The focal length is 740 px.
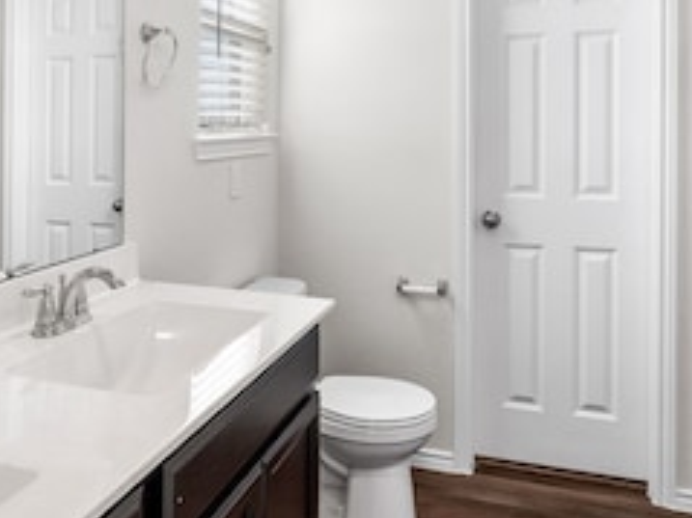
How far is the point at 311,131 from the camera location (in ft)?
9.81

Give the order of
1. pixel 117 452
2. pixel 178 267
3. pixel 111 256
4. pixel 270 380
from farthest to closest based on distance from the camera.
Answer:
1. pixel 178 267
2. pixel 111 256
3. pixel 270 380
4. pixel 117 452

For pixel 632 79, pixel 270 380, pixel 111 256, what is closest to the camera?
pixel 270 380

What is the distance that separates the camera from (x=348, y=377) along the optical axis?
2.86 m

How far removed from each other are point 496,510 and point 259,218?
1.32 metres

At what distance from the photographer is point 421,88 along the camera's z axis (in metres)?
2.82

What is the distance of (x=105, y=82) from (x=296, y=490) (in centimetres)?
109

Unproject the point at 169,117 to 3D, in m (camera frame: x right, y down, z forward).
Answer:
(-0.54, -0.43, 2.14)

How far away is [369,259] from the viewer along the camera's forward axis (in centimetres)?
300

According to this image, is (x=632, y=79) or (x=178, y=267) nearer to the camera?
(x=178, y=267)

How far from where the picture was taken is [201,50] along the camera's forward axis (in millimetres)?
2290

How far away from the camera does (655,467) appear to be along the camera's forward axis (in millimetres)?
2849

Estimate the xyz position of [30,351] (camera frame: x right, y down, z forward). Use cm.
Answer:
(-62, 17, 146)

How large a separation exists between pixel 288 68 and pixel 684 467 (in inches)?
81.2

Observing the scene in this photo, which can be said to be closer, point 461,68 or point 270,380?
point 270,380

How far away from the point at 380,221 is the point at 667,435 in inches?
49.0

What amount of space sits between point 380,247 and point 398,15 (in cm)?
92

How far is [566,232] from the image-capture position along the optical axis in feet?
9.55

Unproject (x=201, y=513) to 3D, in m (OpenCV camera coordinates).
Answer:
(-0.24, 0.40, 1.29)

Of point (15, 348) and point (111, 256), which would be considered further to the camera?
point (111, 256)

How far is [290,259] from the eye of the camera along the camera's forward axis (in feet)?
10.2

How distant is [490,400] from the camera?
10.2 ft

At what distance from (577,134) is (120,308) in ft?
6.08
